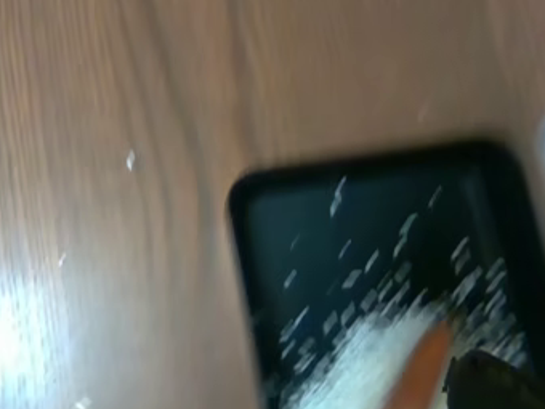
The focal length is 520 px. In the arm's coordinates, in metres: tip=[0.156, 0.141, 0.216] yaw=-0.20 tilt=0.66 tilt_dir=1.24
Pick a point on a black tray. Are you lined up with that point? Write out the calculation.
Black tray: pixel (322, 214)
Going straight down, the gripper lands at: (162, 325)
Offset right in the picture ≈ 0.102 m
Offset up in the picture ≈ 0.071 m
Picture right, in the arm's axes = (cos(yaw), sin(yaw)) = (cos(-0.20), sin(-0.20)) = (0.980, -0.199)
Picture up, in the arm's axes = (-sin(yaw), cos(yaw)) = (0.199, 0.980)
Move = offset right · picture right + offset up · picture up = 0.102 · (0.980, -0.199) + 0.071 · (0.199, 0.980) = (0.114, 0.049) m
New position = tip + move = (0.156, 0.141) + (0.114, 0.049) = (0.270, 0.190) m
Length of the move = √(0.114² + 0.049²) = 0.124 m
Lined up (within 0.02 m)? 0.124 ≥ 0.02, so no
